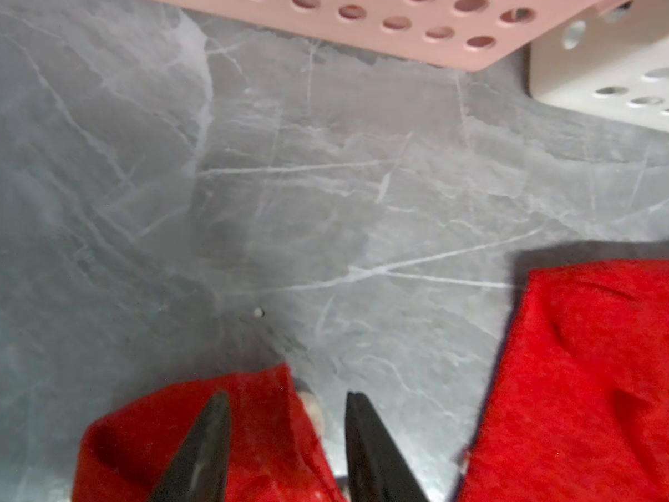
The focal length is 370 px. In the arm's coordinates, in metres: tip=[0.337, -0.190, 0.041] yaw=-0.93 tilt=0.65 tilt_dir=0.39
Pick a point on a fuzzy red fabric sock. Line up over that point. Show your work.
Fuzzy red fabric sock: at (634, 341)
Where the gripper would land: (283, 389)
Error right in the image ~ 0.122 m
Error up in the image ~ 0.009 m
Image right, in the arm's axes = (cos(yaw), sin(yaw)) = (cos(-0.93), sin(-0.93)) = (0.598, -0.802)
Image up, in the arm's axes = (-sin(yaw), cos(yaw)) = (0.802, 0.598)
Move = error right * image right + error up * image up = 0.122 * (0.598, -0.802) + 0.009 * (0.802, 0.598) = (0.080, -0.092) m
Goal = tip + move = (0.337, -0.190) + (0.080, -0.092) = (0.417, -0.282) m
Distance to move = sqrt(0.080**2 + (-0.092)**2) = 0.122 m
Already lined up (within 0.02 m)? 0.122 >= 0.02, so no
